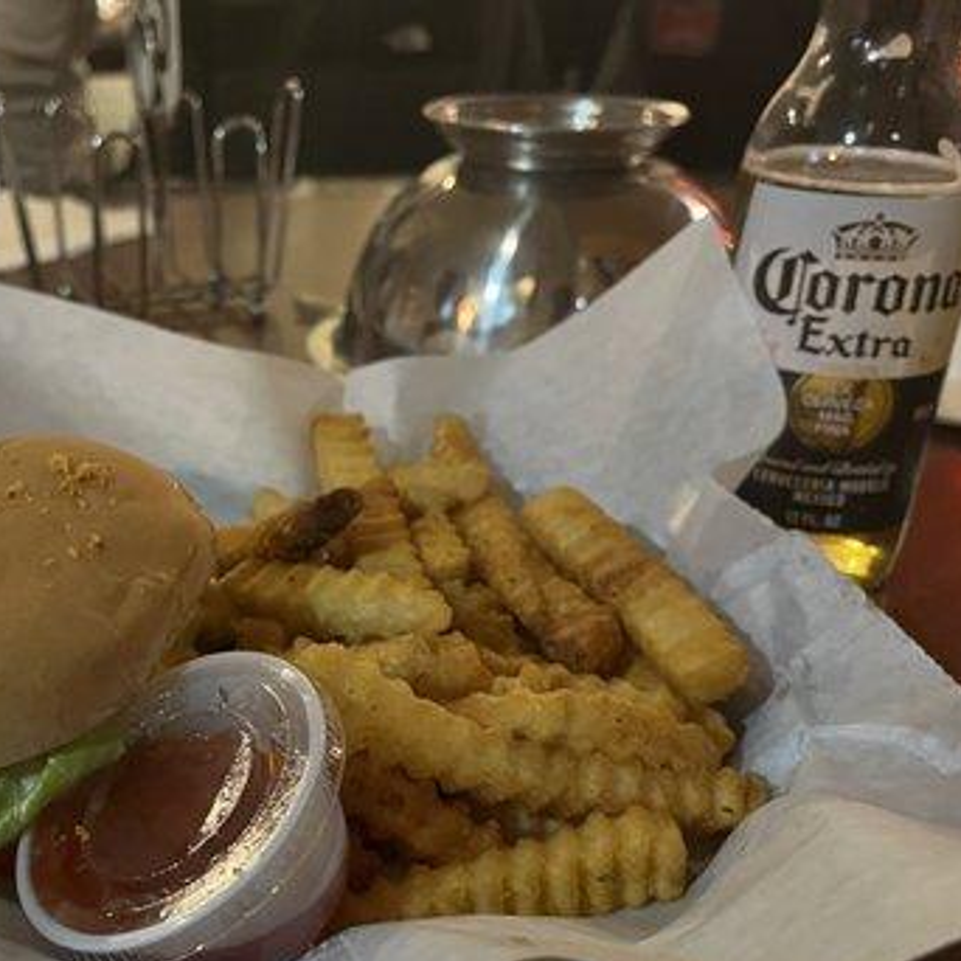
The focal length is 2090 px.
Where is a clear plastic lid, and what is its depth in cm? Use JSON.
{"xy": [198, 830], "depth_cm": 40.5}
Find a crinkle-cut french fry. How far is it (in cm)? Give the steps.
Position in the image: (512, 762)
Edges: (293, 661), (743, 819)
Size in the image = √((743 - 293)² + (819 - 661)²) = 477 px
Actual size ≈ 9.5 cm
Distance = focal length · actual size / size in the image = 2090 · 9.5 / 477 = 41.6 cm
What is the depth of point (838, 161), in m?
0.490
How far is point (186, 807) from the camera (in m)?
0.409
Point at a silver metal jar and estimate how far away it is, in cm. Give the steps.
Position in the image: (518, 223)
Edges: (338, 341), (687, 116)
Size in the image = √((687 - 338)² + (341 - 116)²) = 415 px
Actual size ≈ 12.1 cm
Distance = focal length · actual size / size in the image = 2090 · 12.1 / 415 = 60.9 cm
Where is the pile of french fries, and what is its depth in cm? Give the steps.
Position in the image: (490, 684)
Edges: (259, 493), (687, 864)
Size in the image = √((687 - 259)² + (864 - 493)²) = 566 px
Actual size ≈ 12.0 cm
Distance = focal length · actual size / size in the image = 2090 · 12.0 / 566 = 44.3 cm
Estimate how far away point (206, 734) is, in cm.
42.5
